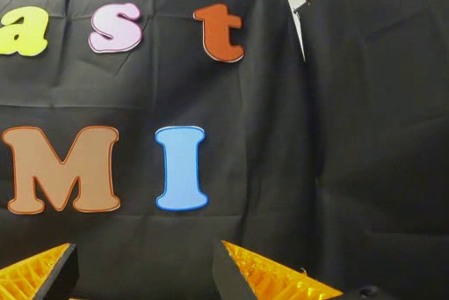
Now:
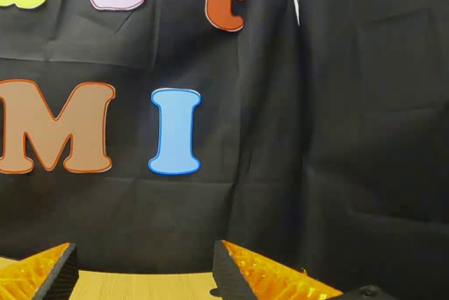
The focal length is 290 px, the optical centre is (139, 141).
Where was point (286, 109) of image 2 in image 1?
[293, 135]
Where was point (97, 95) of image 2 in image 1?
[101, 138]
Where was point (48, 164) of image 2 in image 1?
[58, 205]
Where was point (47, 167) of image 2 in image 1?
[57, 208]
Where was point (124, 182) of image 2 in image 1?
[133, 219]
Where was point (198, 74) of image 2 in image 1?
[200, 109]
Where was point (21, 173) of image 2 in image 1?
[33, 214]
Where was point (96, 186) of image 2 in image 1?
[106, 224]
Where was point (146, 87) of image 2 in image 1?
[149, 127]
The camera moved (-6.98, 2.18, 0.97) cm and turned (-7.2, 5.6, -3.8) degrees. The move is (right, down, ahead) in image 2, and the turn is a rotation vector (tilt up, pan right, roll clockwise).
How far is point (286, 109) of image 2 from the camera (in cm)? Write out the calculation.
In image 1: (293, 135)
Lens distortion: too large to triangulate
Depth by eye ≈ 89.4 cm
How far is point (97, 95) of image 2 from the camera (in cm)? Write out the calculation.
In image 1: (101, 138)
Lens distortion: too large to triangulate
Depth by eye ≈ 84.1 cm
